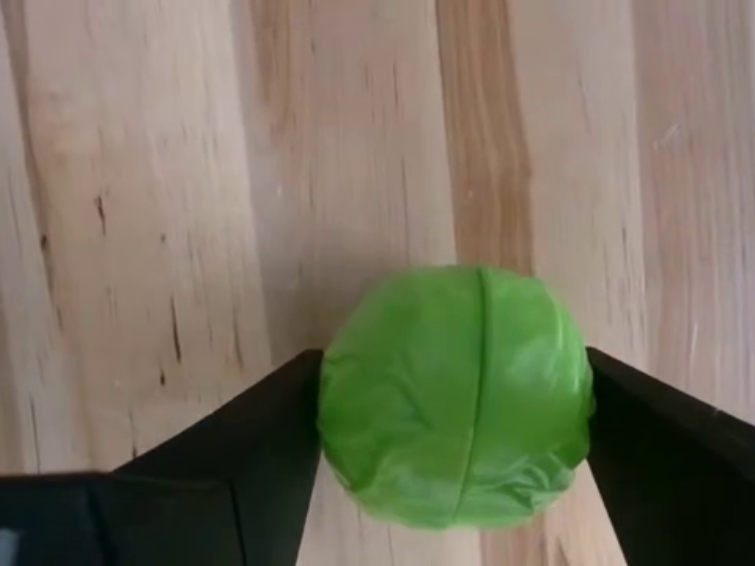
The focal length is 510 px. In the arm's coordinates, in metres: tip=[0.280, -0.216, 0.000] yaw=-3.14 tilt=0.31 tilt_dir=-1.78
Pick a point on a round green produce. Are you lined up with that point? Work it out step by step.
Round green produce: pixel (455, 392)
Where the gripper would land: (454, 370)
Gap right in the image ≈ -0.004 m
Gap up in the image ≈ 0.002 m
Image right, in the arm's axes = (cos(yaw), sin(yaw)) = (cos(-3.14), sin(-3.14)) = (-1.000, -0.002)
Image up, in the arm's axes = (-sin(yaw), cos(yaw)) = (0.002, -1.000)
Move = gap right · image right + gap up · image up = -0.004 · (-1.000, -0.002) + 0.002 · (0.002, -1.000) = (0.004, -0.002) m
Goal = tip + move = (0.280, -0.216) + (0.004, -0.002) = (0.284, -0.218) m
Distance to move = √(0.004² + (-0.002)²) = 0.004 m
Lined up (within 0.02 m)? 0.004 < 0.02, so yes
